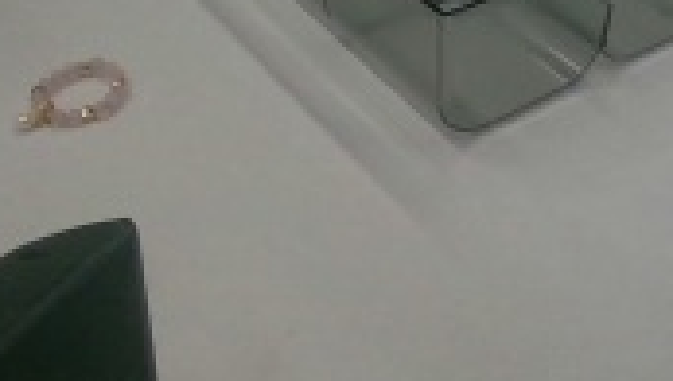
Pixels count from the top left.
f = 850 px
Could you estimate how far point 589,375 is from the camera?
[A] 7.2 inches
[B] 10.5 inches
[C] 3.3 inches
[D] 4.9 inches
[A]
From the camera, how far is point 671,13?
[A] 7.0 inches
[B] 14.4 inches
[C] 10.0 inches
[C]
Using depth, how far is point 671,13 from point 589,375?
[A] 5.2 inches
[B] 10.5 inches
[A]
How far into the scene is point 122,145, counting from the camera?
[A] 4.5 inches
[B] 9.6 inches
[B]
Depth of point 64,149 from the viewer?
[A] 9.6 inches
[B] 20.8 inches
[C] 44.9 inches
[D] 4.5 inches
[A]
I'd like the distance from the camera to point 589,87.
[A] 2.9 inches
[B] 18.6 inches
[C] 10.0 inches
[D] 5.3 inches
[C]
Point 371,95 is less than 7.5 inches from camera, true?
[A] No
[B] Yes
[A]
